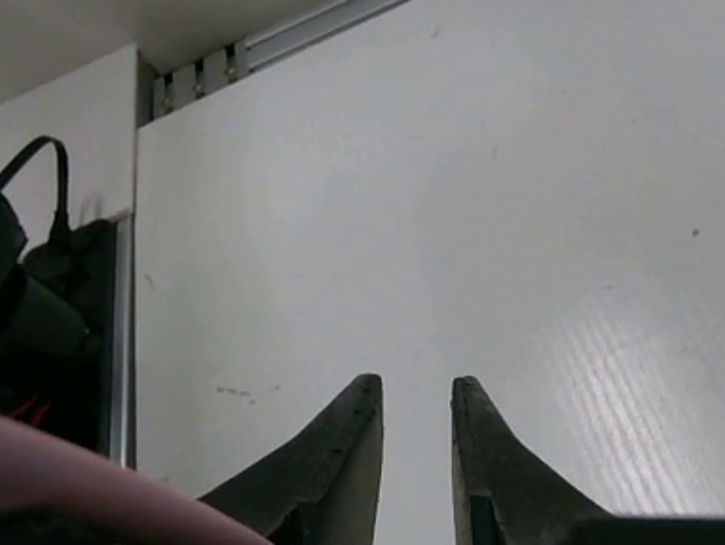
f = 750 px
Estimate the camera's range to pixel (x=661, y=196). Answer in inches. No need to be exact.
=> 15 in
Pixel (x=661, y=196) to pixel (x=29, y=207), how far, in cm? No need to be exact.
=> 45 cm
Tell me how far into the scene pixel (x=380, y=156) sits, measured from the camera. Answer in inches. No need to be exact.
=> 18 in
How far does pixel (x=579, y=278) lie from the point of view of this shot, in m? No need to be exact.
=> 0.37 m
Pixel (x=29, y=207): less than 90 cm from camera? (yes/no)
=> Yes
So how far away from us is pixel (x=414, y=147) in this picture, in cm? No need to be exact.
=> 46 cm
